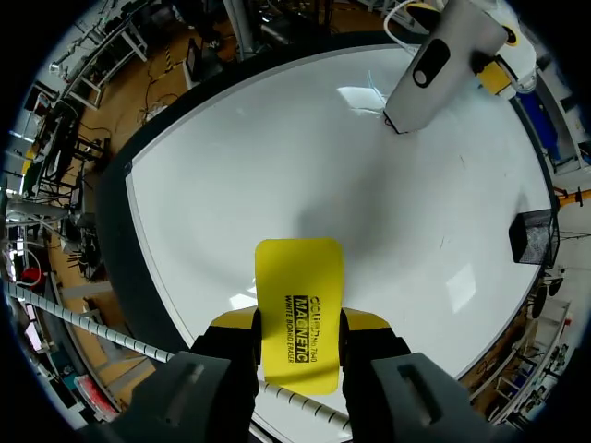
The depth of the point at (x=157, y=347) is 0.190 m.
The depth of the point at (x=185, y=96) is 0.214 m.
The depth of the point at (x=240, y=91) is 0.208 m.
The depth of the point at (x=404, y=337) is 0.181 m.
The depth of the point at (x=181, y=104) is 0.213 m.
